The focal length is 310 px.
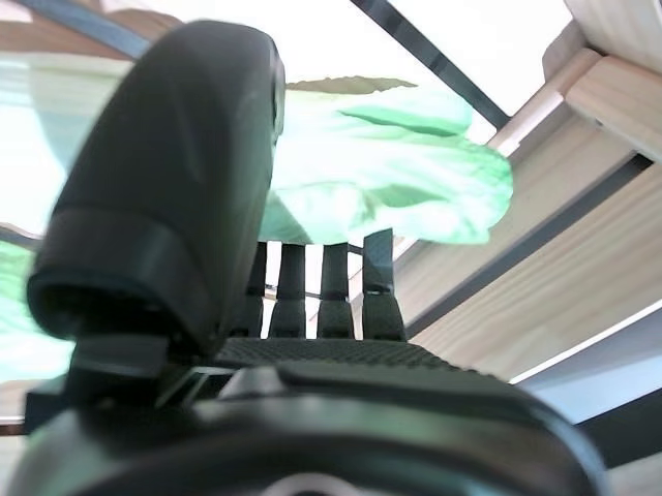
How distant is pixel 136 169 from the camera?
0.054 m

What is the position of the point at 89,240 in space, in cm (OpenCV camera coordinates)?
(-3.3, -0.2, 4.9)

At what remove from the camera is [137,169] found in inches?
2.12

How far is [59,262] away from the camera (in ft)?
0.155

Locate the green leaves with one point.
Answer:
(414, 176)

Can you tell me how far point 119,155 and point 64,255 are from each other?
0.062 ft

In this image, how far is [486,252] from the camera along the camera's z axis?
23.9 centimetres

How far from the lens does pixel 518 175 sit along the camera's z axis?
0.754 feet

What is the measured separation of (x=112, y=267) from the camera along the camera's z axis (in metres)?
0.048

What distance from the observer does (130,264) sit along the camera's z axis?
4.9 cm

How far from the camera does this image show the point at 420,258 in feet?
0.912

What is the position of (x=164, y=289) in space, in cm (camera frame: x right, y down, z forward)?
(-2.3, 0.7, 5.2)
